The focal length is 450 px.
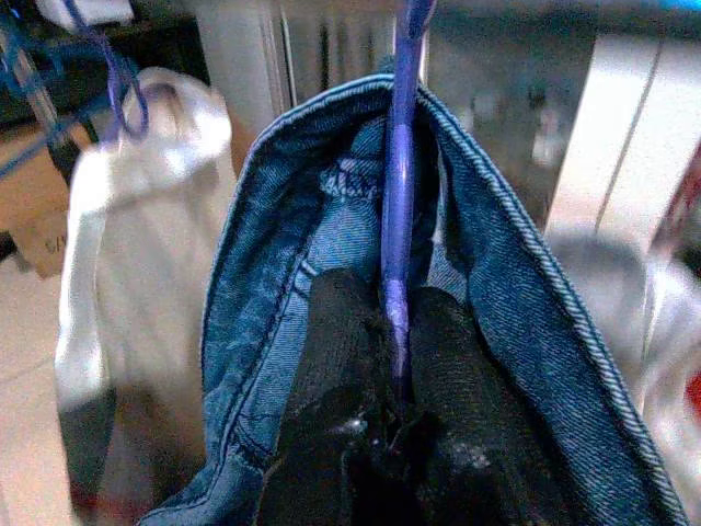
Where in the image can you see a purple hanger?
[402,164]

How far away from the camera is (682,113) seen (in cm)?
41.5

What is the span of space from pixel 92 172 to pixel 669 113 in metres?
0.489

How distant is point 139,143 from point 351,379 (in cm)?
26.7

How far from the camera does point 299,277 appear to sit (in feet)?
0.378

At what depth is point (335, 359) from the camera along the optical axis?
66mm

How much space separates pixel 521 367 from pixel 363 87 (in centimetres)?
6.1

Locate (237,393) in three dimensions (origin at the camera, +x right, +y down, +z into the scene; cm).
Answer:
(-3.1, 3.7, 12.3)

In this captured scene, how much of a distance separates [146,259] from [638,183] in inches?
19.11

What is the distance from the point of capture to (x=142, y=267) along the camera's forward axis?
0.912ft

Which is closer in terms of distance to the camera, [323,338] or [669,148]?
[323,338]

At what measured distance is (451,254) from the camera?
0.322 ft

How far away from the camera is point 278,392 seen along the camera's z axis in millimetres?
118

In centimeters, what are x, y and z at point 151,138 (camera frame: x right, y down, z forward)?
(-12.8, -7.7, 28.7)

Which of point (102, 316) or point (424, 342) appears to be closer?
point (424, 342)

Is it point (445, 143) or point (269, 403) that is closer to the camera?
point (445, 143)

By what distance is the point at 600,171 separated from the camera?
0.501m

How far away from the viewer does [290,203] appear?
4.48 inches
